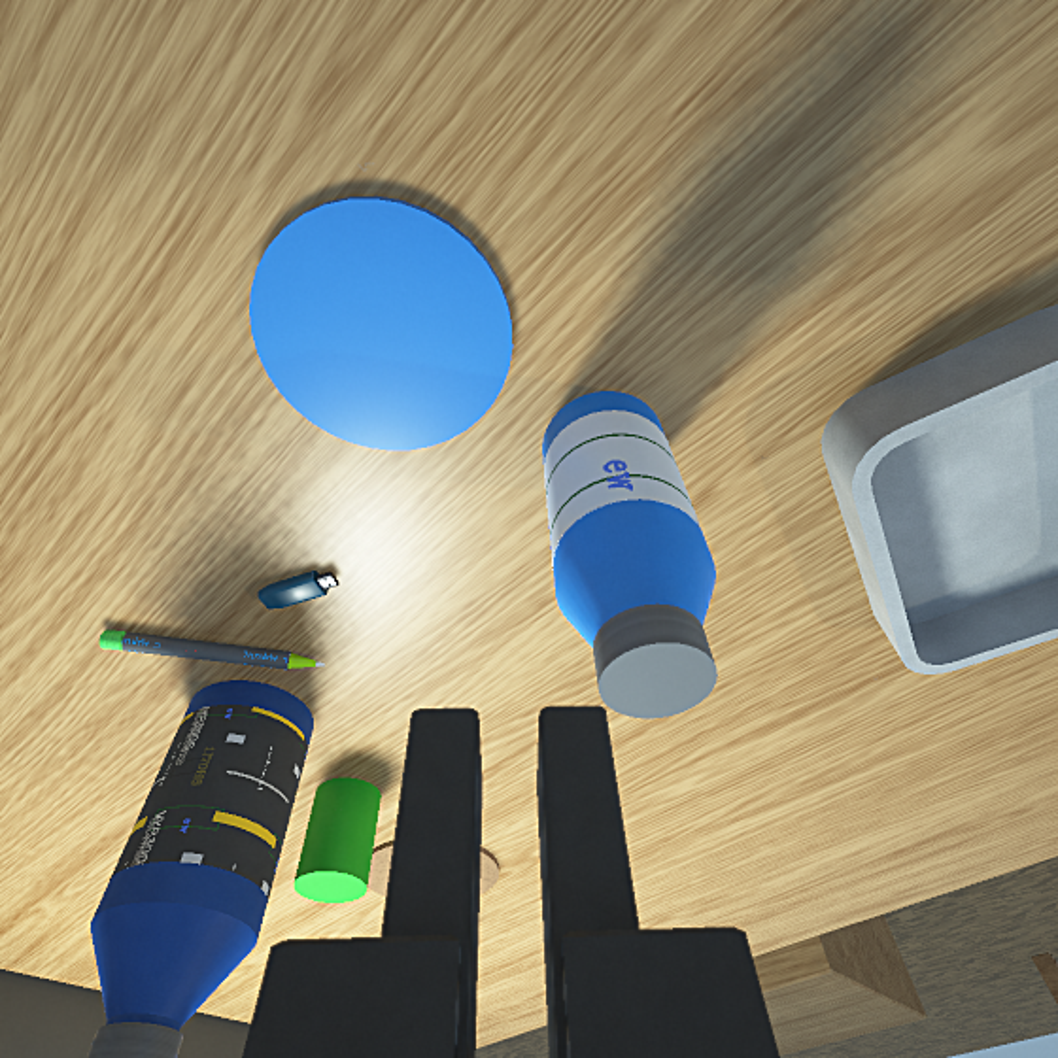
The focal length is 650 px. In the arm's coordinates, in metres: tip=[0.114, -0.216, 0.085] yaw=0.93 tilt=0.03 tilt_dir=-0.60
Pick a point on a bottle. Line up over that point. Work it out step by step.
Bottle: pixel (630, 554)
Going straight down, the gripper lands at: (505, 364)
Gap right in the image ~ 0.033 m
Gap up in the image ~ -0.016 m
Image right, in the arm's axes = (cos(yaw), sin(yaw)) = (cos(0.93), sin(0.93)) = (0.598, 0.802)
Image up, in the arm's axes = (-sin(yaw), cos(yaw)) = (-0.802, 0.598)
Move = gap right * image right + gap up * image up = 0.033 * (0.598, 0.802) + (-0.016) * (-0.802, 0.598) = (0.033, 0.017) m
Target = tip + move = (0.114, -0.216) + (0.033, 0.017) = (0.147, -0.199) m
Length of the move = sqrt(0.033**2 + 0.017**2) = 0.037 m
Lined up already (within 0.02 m)? 0.037 >= 0.02, so no
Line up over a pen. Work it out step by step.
Pen: pixel (203, 650)
Going straight down, the gripper lands at: (505, 364)
Gap right in the image ~ -0.144 m
Gap up in the image ~ -0.143 m
Image right, in the arm's axes = (cos(yaw), sin(yaw)) = (cos(0.93), sin(0.93)) = (0.598, 0.802)
Image up, in the arm's axes = (-sin(yaw), cos(yaw)) = (-0.802, 0.598)
Move = gap right * image right + gap up * image up = -0.144 * (0.598, 0.802) + (-0.143) * (-0.802, 0.598) = (0.029, -0.201) m
Target = tip + move = (0.114, -0.216) + (0.029, -0.201) = (0.143, -0.417) m
Length of the move = sqrt(0.029**2 + (-0.201)**2) = 0.203 m
Lined up already (within 0.02 m)? 0.203 >= 0.02, so no
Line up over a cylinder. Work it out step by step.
Cylinder: pixel (339, 841)
Going straight down, the gripper lands at: (505, 364)
Gap right in the image ~ -0.095 m
Gap up in the image ~ -0.268 m
Image right, in the arm's axes = (cos(yaw), sin(yaw)) = (cos(0.93), sin(0.93)) = (0.598, 0.802)
Image up, in the arm's axes = (-sin(yaw), cos(yaw)) = (-0.802, 0.598)
Move = gap right * image right + gap up * image up = -0.095 * (0.598, 0.802) + (-0.268) * (-0.802, 0.598) = (0.158, -0.236) m
Target = tip + move = (0.114, -0.216) + (0.158, -0.236) = (0.272, -0.452) m
Length of the move = sqrt(0.158**2 + (-0.236)**2) = 0.284 m
Lined up already (within 0.02 m)? 0.284 >= 0.02, so no
